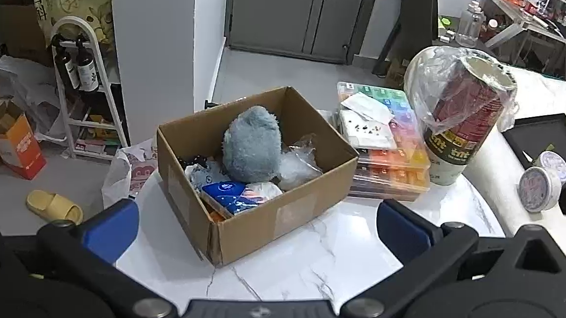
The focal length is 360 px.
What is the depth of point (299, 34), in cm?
204.1
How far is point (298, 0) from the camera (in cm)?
190.3
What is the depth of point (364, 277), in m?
0.41
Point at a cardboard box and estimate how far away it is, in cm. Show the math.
Pixel: (196, 134)
Edge pixels: (226, 104), (289, 231)
Span in pixels = √((289 − 226)² + (231 − 104)²) = 142 px
Actual span ≈ 18.3 cm
Distance = focal length × actual span / span in pixels = 360 × 18.3 / 142 = 46.4 cm
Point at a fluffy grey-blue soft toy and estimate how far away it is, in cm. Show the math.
Pixel: (253, 138)
Edge pixels: (252, 106), (252, 181)
Span in pixels = 181 − 106 = 75 px
Actual span ≈ 9.6 cm
Distance = focal length × actual span / span in pixels = 360 × 9.6 / 75 = 46.1 cm
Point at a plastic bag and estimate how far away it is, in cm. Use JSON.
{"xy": [435, 79], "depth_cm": 47.6}
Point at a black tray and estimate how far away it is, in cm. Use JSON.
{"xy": [530, 134], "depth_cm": 106.0}
